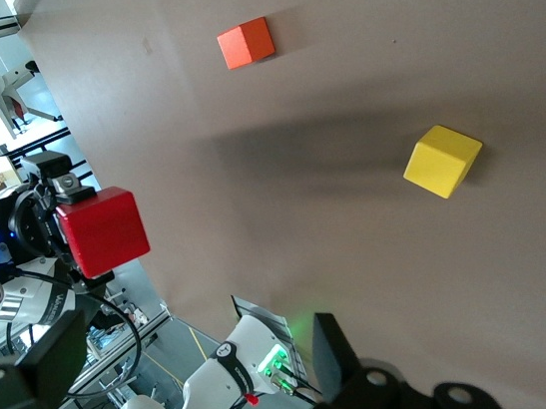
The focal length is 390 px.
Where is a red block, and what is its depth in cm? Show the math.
Location: (245, 44)
Opposite edges: (223, 52), (270, 34)
Apparent size = √((270 − 223)² + (52 − 34)²) = 50 px
Physical size ≈ 6.7 cm
Depth = focal length × physical size / apparent size = 390 × 6.7 / 50 = 52.3 cm
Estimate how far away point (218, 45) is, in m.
0.61
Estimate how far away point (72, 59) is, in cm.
106.1
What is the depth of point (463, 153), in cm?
38.1
